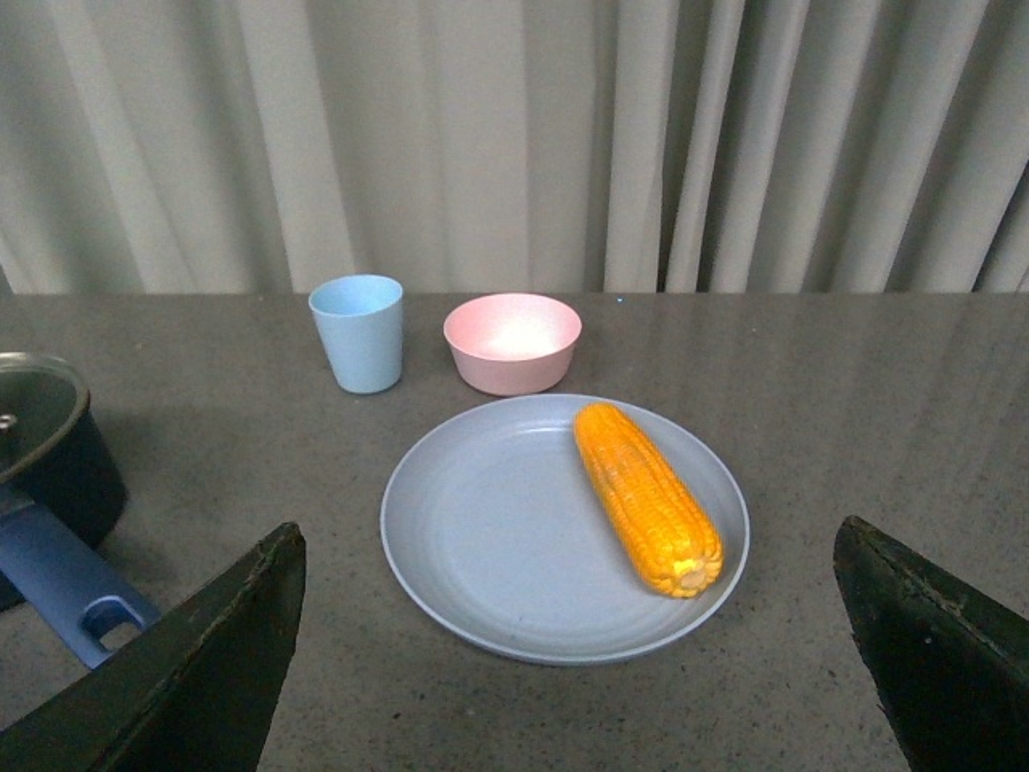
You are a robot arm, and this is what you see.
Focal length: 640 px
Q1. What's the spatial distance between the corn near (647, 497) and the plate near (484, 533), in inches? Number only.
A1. 4.2

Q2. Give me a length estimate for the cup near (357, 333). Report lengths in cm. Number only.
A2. 10.2

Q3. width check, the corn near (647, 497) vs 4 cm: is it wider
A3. Yep.

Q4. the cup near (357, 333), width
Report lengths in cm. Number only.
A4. 6.6

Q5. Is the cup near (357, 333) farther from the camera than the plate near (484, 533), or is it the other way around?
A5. cup

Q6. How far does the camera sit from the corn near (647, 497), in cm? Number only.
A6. 37.2

